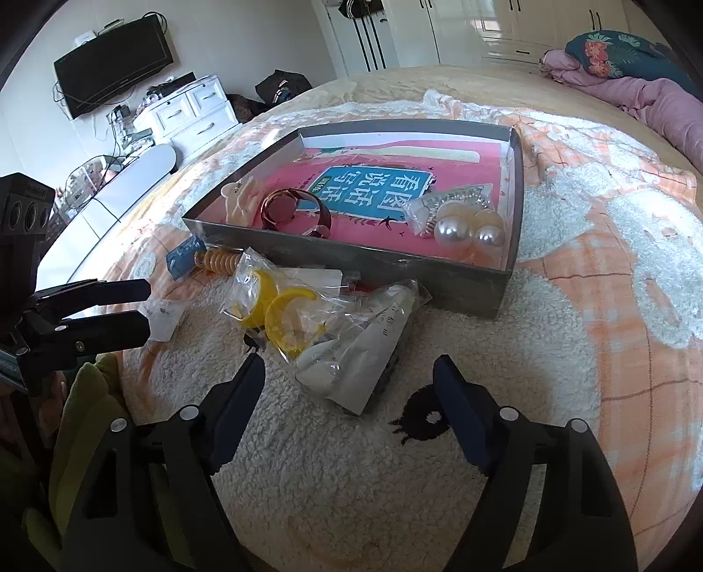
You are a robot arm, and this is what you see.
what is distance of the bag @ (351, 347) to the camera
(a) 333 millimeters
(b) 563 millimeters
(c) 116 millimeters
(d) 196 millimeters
c
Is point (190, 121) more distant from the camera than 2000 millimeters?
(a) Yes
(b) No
b
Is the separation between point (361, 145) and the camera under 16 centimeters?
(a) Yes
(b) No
b
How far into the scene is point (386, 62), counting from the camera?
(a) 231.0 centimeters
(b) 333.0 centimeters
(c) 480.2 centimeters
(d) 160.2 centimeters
a
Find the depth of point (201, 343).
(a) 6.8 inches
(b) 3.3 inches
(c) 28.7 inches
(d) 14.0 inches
a
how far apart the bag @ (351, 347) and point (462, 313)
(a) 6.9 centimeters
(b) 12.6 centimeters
a
